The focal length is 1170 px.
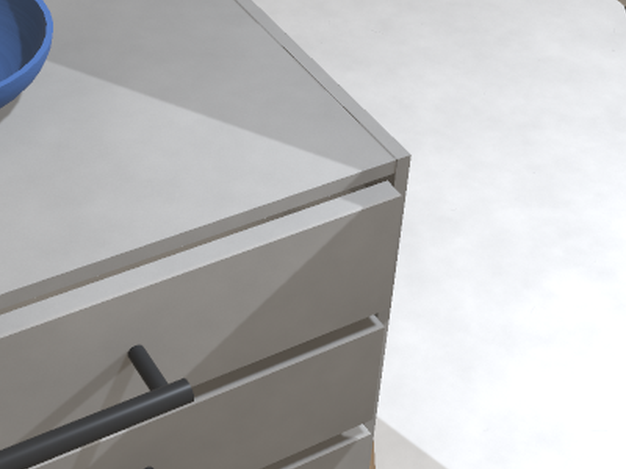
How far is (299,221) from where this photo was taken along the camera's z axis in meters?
0.51

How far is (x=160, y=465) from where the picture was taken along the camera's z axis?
1.823 ft

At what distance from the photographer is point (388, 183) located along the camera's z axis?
53.4 centimetres

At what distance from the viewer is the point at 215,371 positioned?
535 millimetres

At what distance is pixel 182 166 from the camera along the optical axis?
52.1cm

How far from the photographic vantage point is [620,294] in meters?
1.10

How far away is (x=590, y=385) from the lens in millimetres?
1015

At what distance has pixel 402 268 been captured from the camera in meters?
1.12
